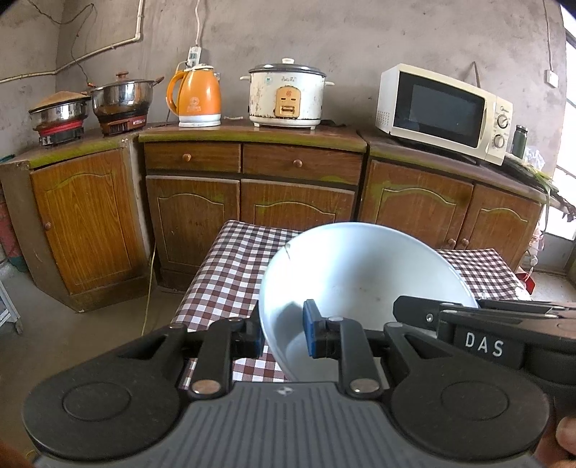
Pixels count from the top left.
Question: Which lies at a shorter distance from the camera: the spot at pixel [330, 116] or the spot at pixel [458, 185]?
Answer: spot at pixel [458, 185]

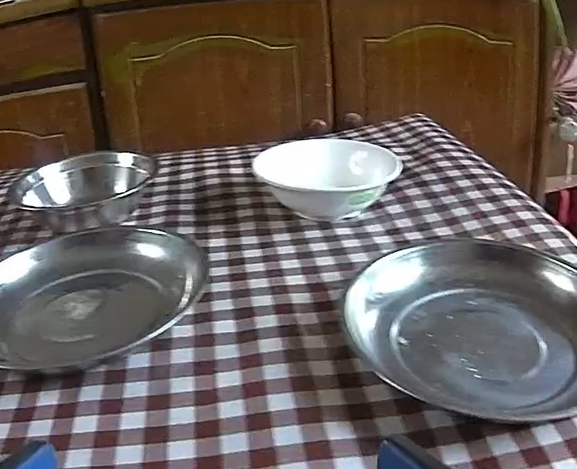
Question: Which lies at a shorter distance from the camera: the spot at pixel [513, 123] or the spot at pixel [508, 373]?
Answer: spot at pixel [508, 373]

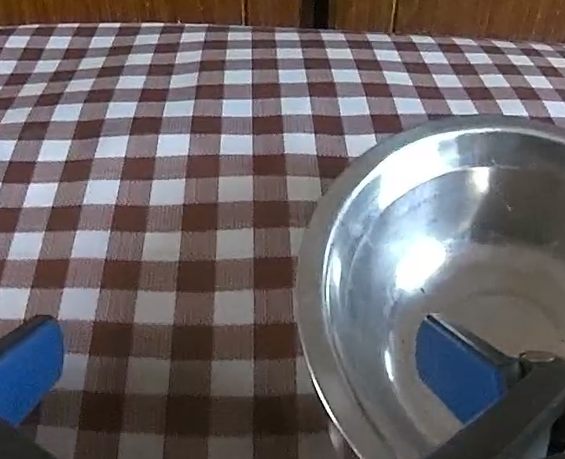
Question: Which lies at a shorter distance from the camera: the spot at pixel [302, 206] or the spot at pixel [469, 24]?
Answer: spot at pixel [302, 206]

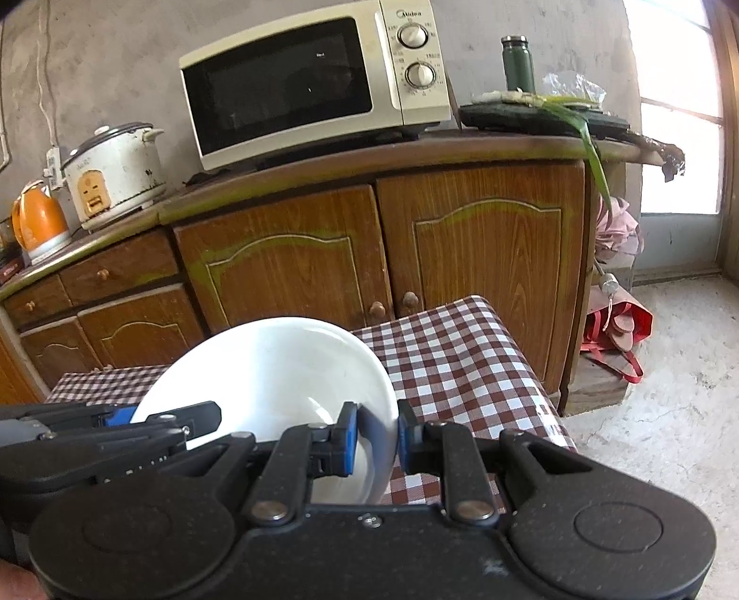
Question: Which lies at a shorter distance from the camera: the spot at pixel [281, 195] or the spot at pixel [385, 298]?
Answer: spot at pixel [281, 195]

